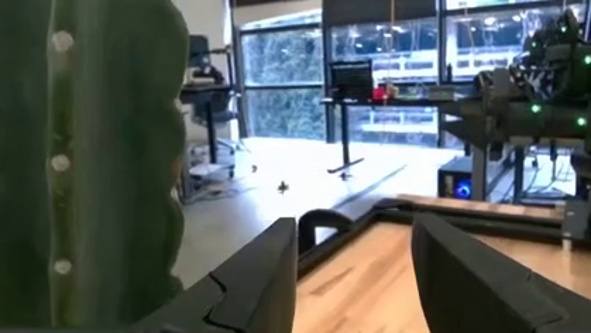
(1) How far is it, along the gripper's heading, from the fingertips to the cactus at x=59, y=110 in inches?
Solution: 0.8 inches.
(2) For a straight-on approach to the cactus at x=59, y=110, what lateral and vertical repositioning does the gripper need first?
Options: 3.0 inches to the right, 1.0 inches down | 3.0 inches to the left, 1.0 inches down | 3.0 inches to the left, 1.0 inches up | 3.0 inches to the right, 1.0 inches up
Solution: 3.0 inches to the left, 1.0 inches up
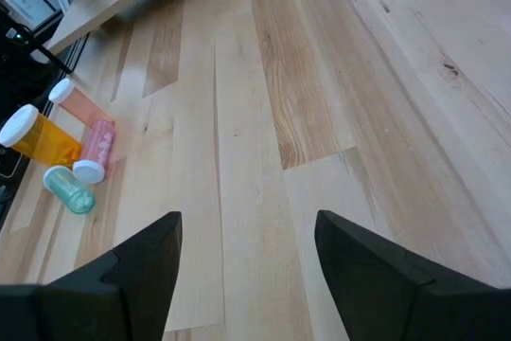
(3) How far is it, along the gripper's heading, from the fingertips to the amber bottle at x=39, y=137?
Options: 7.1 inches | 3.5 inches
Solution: 7.1 inches
